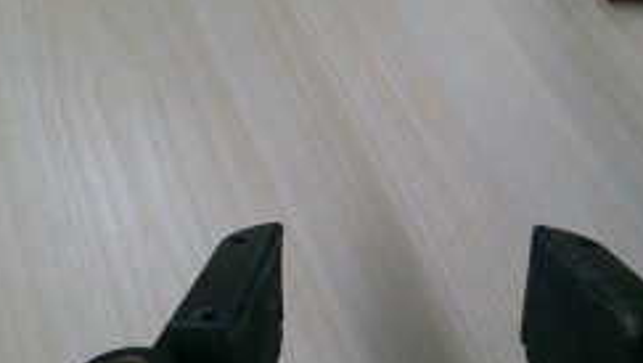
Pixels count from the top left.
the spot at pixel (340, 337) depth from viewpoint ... 15.1 cm
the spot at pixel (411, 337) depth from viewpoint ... 14.8 cm
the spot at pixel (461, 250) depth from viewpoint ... 15.4 cm
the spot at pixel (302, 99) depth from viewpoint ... 17.6 cm
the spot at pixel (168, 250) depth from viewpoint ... 16.7 cm
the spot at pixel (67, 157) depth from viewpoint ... 18.2 cm
